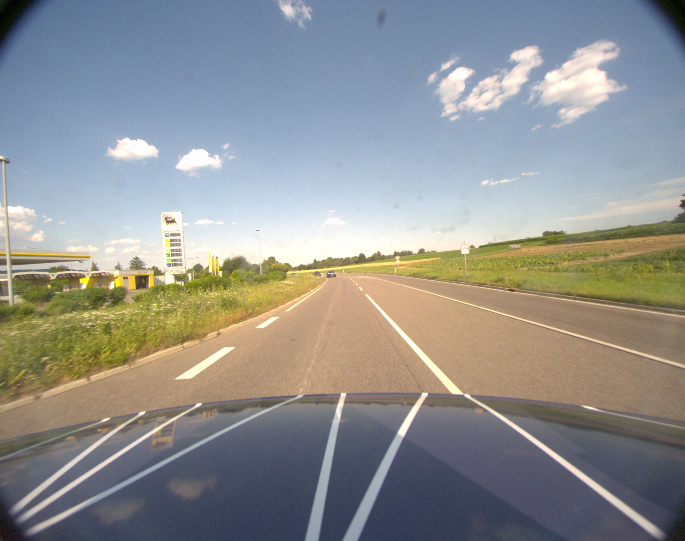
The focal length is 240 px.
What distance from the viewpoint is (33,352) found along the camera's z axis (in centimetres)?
376

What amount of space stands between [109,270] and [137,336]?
5981 cm

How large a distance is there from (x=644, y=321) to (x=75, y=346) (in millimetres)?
11996

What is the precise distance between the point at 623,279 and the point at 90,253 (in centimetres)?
4960

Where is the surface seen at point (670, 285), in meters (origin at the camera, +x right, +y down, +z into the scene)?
(12.22, 0.47, 9.00)

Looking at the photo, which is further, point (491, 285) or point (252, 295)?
point (491, 285)

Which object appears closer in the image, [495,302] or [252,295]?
[495,302]

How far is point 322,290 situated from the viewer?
19989 millimetres

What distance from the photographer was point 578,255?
3504 centimetres

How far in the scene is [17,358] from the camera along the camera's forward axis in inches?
136

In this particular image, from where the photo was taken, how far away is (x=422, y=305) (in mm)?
9905

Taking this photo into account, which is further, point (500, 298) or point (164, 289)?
point (164, 289)

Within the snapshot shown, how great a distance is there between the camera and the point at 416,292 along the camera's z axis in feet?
48.2

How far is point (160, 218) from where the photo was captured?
18976 mm

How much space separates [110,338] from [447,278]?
21116 millimetres

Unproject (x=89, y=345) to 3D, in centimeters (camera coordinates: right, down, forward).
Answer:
(-478, 137, 454)

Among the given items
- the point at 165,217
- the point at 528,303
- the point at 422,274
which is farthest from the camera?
the point at 422,274

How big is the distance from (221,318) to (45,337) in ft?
11.9

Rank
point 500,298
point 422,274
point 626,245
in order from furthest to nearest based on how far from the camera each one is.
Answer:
1. point 626,245
2. point 422,274
3. point 500,298

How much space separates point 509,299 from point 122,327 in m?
12.8

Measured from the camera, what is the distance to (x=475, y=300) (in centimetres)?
1047

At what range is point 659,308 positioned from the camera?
6594mm

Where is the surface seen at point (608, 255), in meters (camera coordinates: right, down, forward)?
(36.10, -2.45, 32.79)
